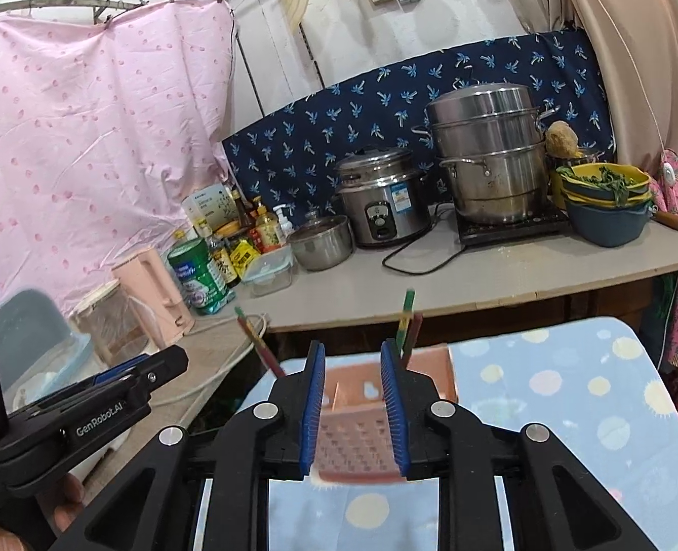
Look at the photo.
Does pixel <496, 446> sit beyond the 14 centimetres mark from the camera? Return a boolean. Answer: false
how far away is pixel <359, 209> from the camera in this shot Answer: about 84 centimetres
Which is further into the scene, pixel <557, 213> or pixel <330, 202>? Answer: pixel <330, 202>
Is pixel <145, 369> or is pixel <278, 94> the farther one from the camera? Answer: pixel <278, 94>
